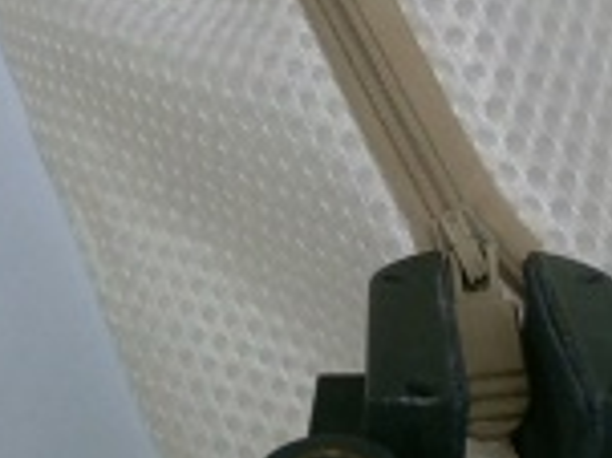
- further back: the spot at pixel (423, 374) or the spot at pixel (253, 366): the spot at pixel (253, 366)
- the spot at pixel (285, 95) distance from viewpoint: 4.8 inches
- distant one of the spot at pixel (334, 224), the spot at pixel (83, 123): the spot at pixel (83, 123)
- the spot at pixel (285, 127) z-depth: 4.8 inches
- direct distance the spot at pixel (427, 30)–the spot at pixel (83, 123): 2.5 inches
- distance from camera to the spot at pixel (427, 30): 4.6 inches
